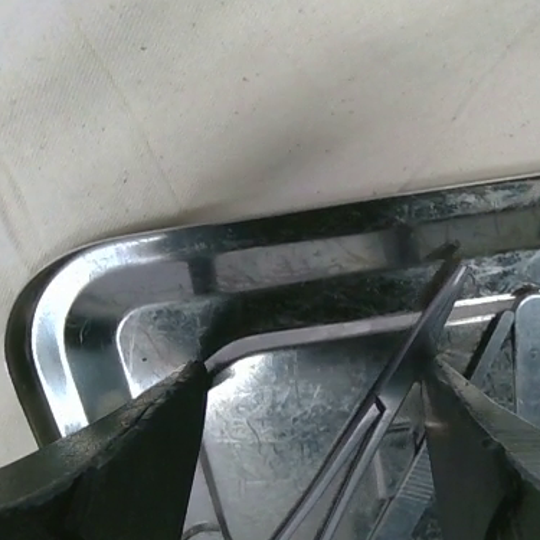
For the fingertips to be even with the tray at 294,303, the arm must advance 1.0 cm.
